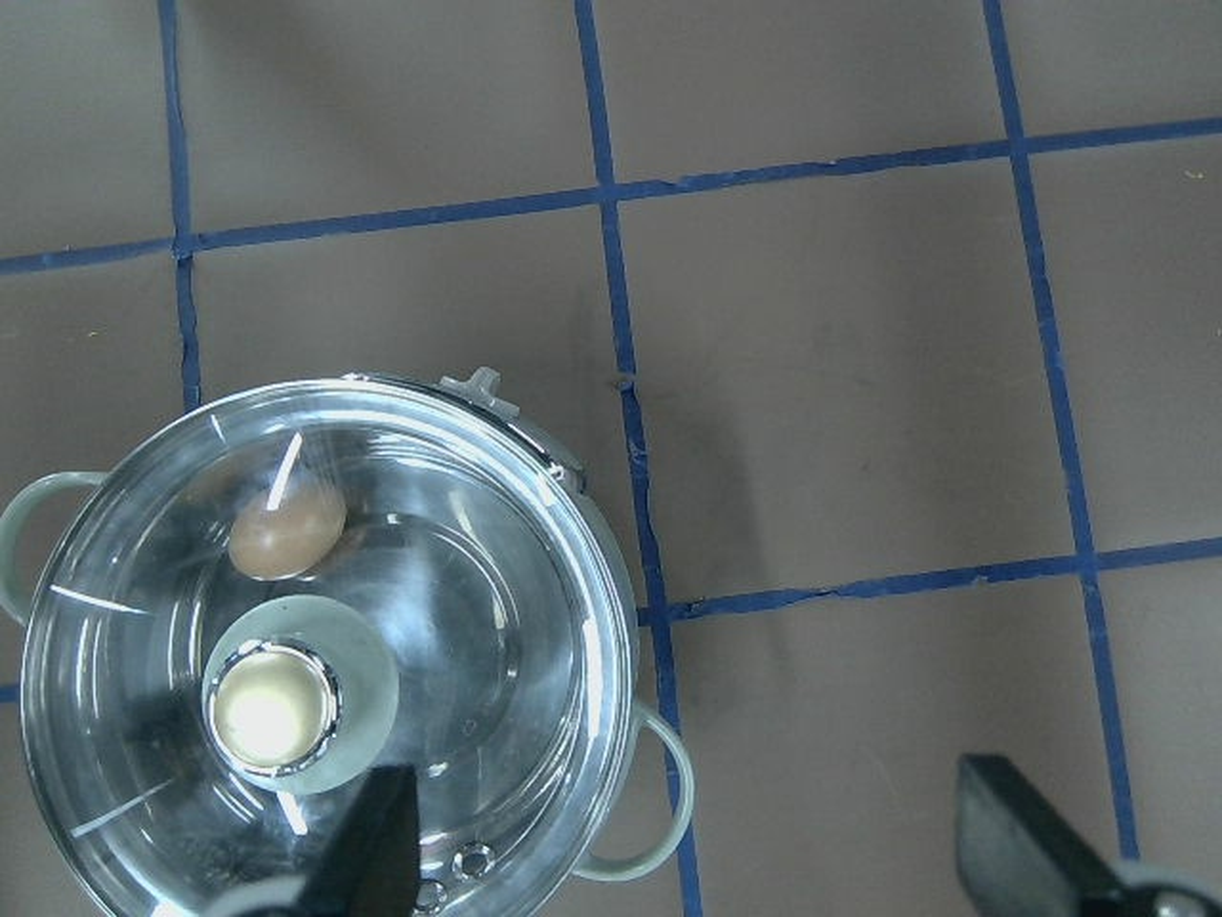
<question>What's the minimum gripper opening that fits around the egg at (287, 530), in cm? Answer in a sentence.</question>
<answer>The real-world width of the egg at (287, 530) is close to 5.6 cm.</answer>
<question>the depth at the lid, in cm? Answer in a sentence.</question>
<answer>The camera sees the lid at a depth of 42.9 cm.</answer>
